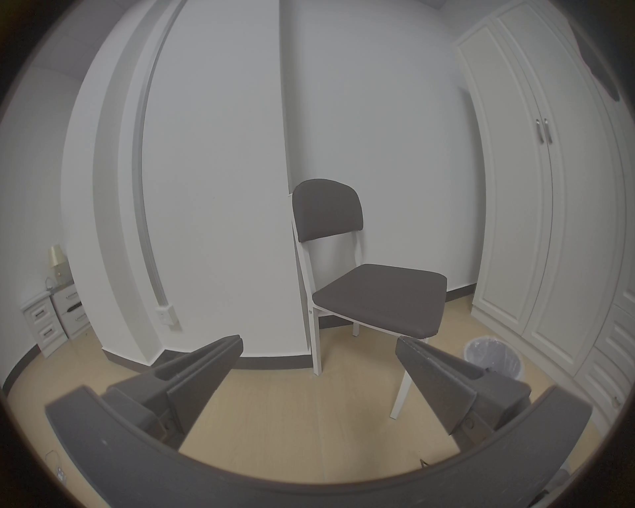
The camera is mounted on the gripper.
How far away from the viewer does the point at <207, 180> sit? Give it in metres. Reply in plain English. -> About 0.506 metres.
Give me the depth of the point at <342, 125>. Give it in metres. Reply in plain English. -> 0.743 metres.
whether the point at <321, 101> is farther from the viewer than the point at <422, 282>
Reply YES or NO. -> YES
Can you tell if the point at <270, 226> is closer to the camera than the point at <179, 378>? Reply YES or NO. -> NO
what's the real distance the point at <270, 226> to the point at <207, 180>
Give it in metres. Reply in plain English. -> Just about 0.283 metres.
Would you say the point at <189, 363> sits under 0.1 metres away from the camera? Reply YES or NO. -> YES
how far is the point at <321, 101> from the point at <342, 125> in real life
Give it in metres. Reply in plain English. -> It's about 0.175 metres.
